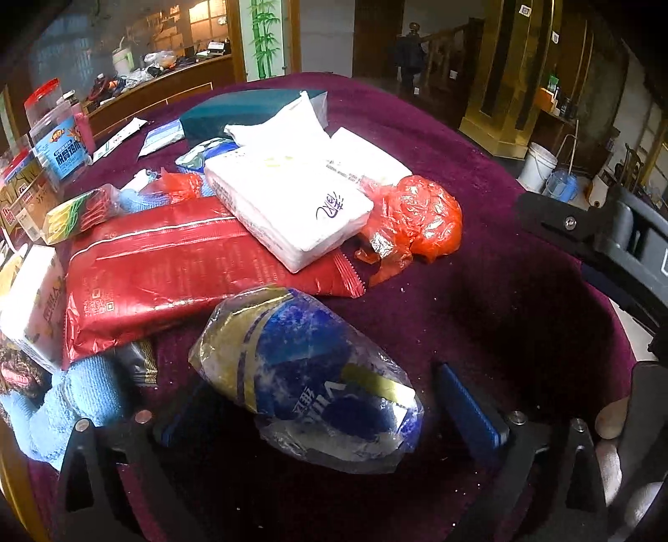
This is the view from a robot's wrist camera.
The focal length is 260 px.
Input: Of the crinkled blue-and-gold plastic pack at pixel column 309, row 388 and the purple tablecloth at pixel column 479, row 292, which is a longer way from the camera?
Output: purple tablecloth
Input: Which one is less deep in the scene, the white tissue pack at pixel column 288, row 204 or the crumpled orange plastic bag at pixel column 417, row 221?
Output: white tissue pack
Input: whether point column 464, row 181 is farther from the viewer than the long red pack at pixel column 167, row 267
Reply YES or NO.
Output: YES.
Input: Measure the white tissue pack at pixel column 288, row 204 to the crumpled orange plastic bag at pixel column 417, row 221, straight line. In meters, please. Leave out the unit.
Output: 0.07
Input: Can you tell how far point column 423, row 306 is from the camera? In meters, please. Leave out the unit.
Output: 0.13
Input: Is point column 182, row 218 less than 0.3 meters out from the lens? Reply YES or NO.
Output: YES.
